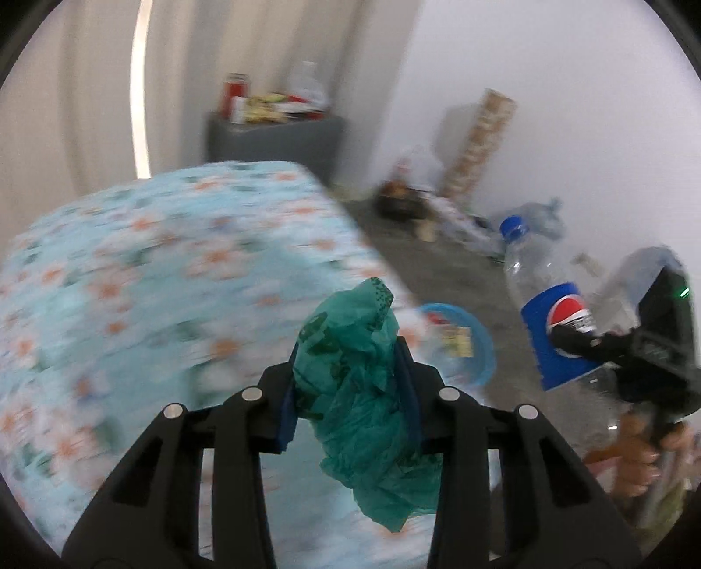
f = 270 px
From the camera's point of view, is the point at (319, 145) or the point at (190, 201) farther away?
The point at (319, 145).

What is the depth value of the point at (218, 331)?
About 8.0 inches.

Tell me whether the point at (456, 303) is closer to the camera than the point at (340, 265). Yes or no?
No.

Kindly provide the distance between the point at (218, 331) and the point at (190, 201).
About 8.0 inches.

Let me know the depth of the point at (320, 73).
About 43.5 inches.

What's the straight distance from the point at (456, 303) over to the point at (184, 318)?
About 41.0 inches.

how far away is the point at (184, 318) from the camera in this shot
About 7.9 inches.

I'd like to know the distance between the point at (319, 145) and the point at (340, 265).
About 39.3 inches.

